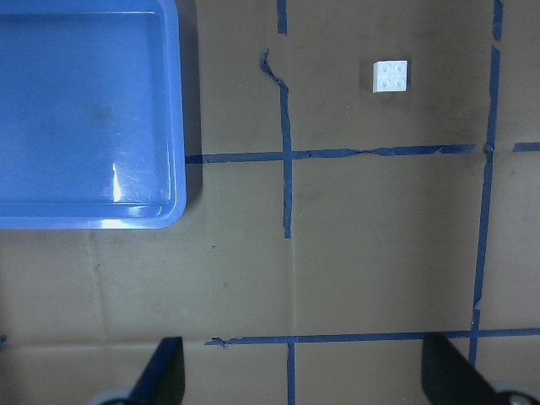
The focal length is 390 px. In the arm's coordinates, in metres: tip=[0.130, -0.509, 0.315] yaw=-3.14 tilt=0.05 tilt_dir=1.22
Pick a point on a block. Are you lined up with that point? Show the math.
Block: at (389, 72)
Going straight down, the gripper lands at: (287, 212)
Offset right in the image ≈ 0.110 m
Offset up in the image ≈ 0.159 m
Image right, in the arm's axes = (cos(yaw), sin(yaw)) = (cos(-3.14), sin(-3.14)) = (-1.000, -0.002)
Image up, in the arm's axes = (-sin(yaw), cos(yaw)) = (0.002, -1.000)
Move = offset right · image right + offset up · image up = 0.110 · (-1.000, -0.002) + 0.159 · (0.002, -1.000) = (-0.110, -0.159) m
Goal = tip + move = (0.130, -0.509) + (-0.110, -0.159) = (0.020, -0.668) m
Length of the move = √((-0.110)² + (-0.159)²) = 0.193 m
Lined up (within 0.02 m)? 0.193 ≥ 0.02, so no
